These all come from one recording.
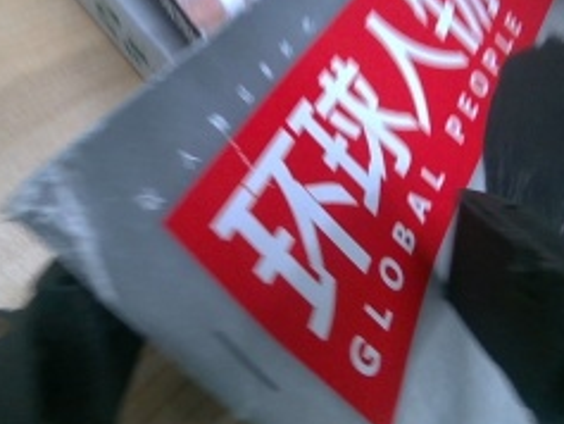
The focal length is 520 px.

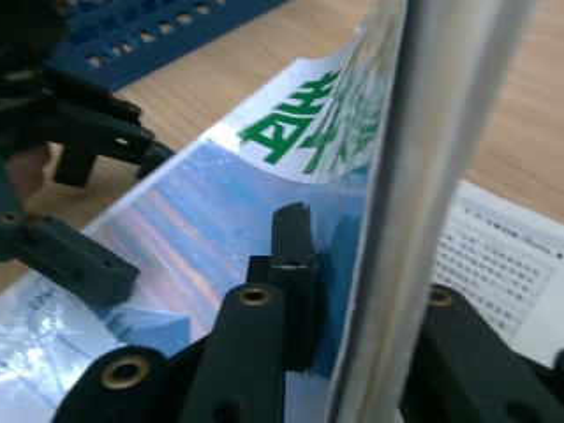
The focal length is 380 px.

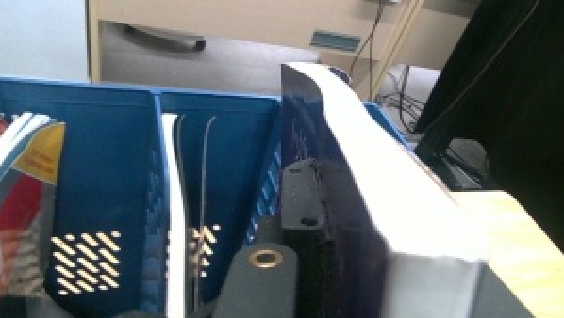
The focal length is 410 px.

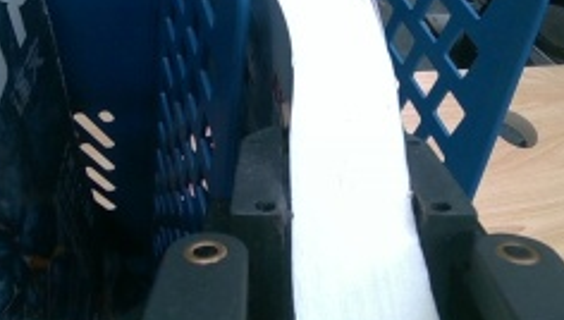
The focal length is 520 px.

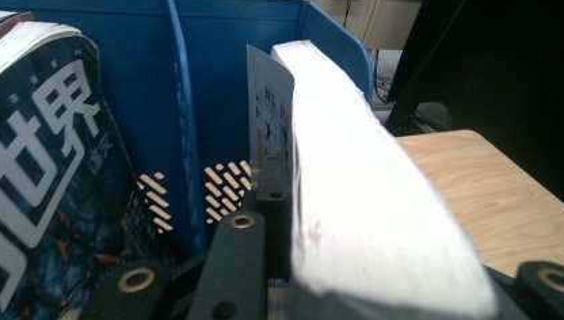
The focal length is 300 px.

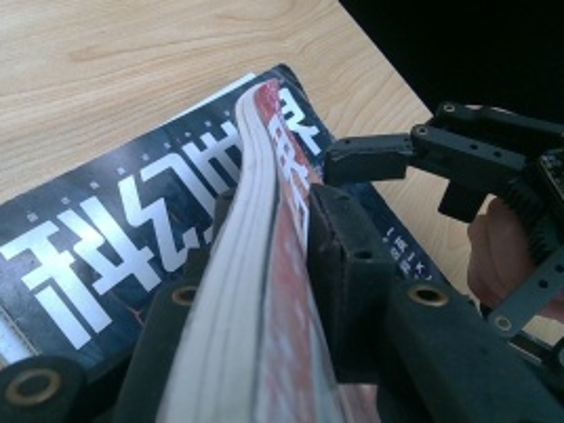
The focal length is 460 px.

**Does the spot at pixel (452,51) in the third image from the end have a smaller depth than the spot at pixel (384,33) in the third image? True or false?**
True

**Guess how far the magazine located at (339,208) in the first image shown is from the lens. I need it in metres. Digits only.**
0.11

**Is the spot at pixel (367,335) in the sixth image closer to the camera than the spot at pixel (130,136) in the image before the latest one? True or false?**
True

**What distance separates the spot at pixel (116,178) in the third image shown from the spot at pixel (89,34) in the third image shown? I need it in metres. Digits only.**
1.31

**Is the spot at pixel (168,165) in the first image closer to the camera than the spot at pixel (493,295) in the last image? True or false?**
True

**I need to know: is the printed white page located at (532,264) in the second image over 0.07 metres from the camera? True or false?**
True

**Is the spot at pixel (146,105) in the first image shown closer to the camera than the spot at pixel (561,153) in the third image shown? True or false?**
True

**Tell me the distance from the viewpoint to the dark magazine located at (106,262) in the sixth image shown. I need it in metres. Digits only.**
0.15

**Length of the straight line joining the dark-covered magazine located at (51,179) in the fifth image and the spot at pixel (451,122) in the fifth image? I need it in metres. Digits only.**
1.83

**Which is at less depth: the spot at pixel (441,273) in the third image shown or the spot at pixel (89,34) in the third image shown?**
spot at pixel (441,273) in the third image shown

